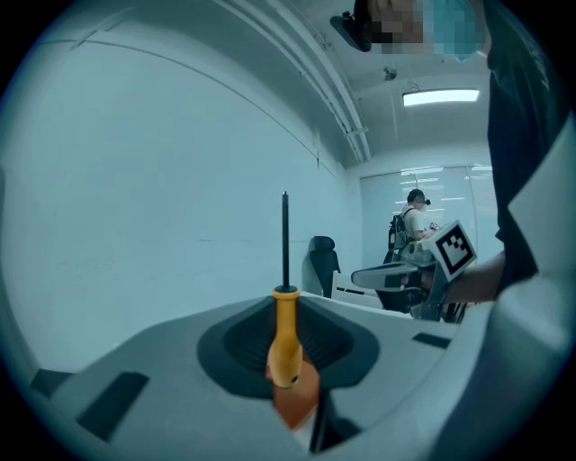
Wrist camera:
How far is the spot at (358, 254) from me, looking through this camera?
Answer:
8 ft
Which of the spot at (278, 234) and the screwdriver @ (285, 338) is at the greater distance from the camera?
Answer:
the spot at (278, 234)
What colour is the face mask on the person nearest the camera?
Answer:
Light blue
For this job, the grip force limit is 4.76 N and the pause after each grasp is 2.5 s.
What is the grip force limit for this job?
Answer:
4.76 N
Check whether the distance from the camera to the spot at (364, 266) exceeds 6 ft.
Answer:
yes
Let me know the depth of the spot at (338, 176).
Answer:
7 ft
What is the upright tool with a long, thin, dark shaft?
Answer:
A screwdriver
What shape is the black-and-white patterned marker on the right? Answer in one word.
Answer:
Square
